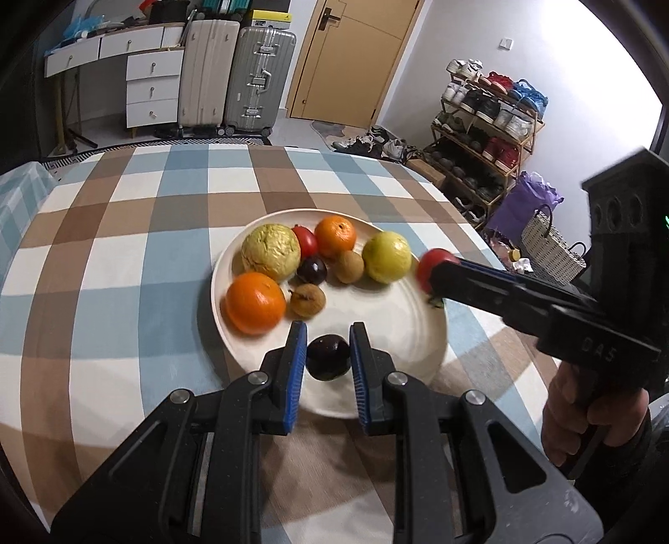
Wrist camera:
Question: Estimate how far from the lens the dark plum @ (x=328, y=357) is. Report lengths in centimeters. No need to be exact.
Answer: The dark plum @ (x=328, y=357) is at a depth of 12 centimetres.

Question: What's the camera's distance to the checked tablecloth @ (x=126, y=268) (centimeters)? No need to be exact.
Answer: Along the camera's viewing axis, the checked tablecloth @ (x=126, y=268) is 23 centimetres out.

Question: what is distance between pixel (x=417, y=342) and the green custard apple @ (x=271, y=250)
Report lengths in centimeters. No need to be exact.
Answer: As the crow flies, pixel (x=417, y=342) to the green custard apple @ (x=271, y=250) is 19 centimetres.

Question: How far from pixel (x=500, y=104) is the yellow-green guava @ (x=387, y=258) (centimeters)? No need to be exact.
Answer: The direct distance between the yellow-green guava @ (x=387, y=258) and pixel (x=500, y=104) works out to 207 centimetres.

